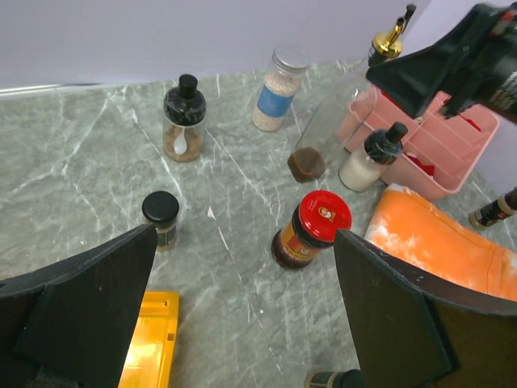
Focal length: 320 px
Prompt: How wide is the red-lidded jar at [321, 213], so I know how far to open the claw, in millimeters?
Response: 56 mm

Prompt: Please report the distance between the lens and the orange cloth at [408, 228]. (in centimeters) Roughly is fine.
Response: 51 cm

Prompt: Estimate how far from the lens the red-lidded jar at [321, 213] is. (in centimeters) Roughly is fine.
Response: 37 cm

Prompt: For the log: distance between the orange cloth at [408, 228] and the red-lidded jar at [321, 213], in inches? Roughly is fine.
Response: 9 in

